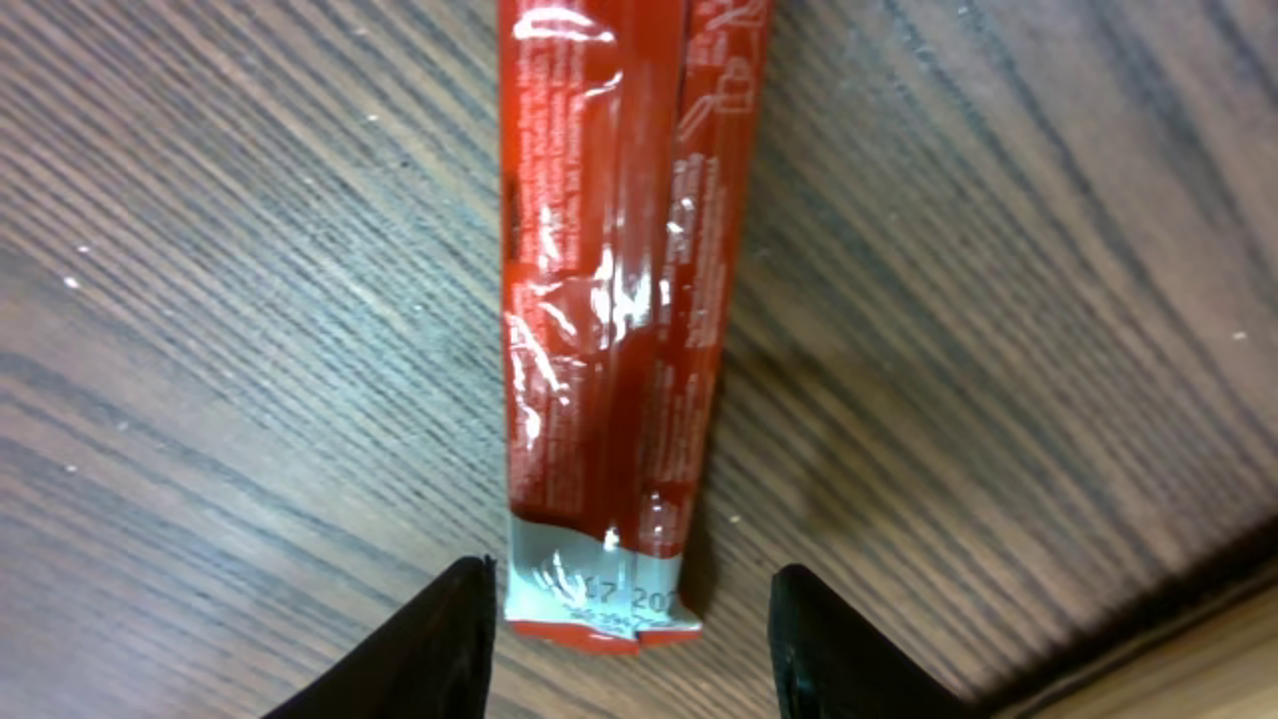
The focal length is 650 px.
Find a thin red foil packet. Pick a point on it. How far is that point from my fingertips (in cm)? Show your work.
Where the fingertips would meet: pixel (632, 594), depth ≈ 9.5 cm
Thin red foil packet: pixel (632, 72), depth ≈ 6.4 cm
Forward = object depth - fingertip depth = 6.4 - 9.5 = -3.1 cm
Right of the fingertips ≈ 0.0 cm
Down from the fingertips ≈ -6.3 cm
Total distance = sqrt(forward^2 + right^2 + down^2) = sqrt((-3.1)^2 + 0.0^2 + (-6.3)^2) = 7.0 cm
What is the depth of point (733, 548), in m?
0.11
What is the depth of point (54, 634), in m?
0.14
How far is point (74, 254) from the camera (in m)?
0.10
